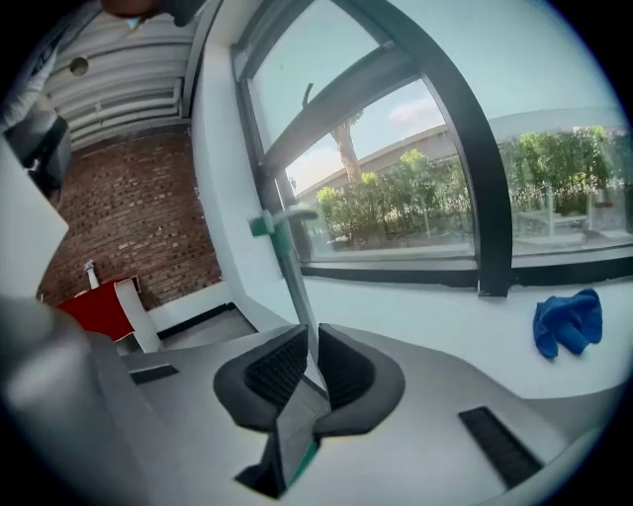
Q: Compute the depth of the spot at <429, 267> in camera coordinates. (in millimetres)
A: Roughly 376 millimetres from the viewpoint.
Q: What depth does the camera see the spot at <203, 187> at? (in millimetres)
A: That's 1078 millimetres.
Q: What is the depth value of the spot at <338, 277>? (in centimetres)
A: The camera is 64.6 centimetres from the spot at <338, 277>.
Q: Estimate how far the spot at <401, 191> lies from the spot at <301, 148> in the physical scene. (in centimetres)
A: About 50.9 centimetres apart.
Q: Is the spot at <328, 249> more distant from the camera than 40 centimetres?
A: Yes.
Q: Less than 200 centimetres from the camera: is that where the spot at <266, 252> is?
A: Yes.
